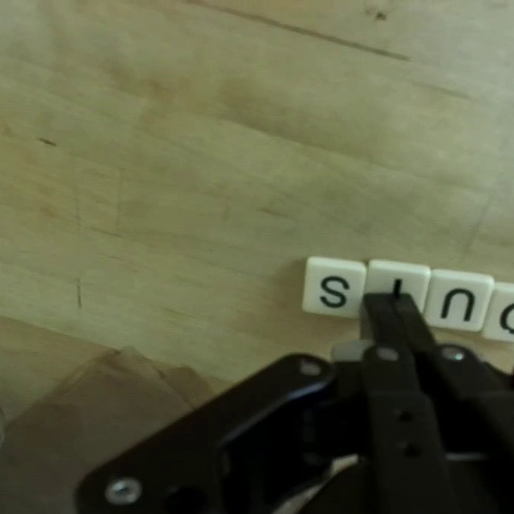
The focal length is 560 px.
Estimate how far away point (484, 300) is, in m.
0.167
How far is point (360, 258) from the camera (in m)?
0.171
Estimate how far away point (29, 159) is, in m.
0.170
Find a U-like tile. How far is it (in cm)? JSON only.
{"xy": [459, 300], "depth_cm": 16.8}
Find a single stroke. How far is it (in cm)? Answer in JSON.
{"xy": [398, 274], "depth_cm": 16.8}
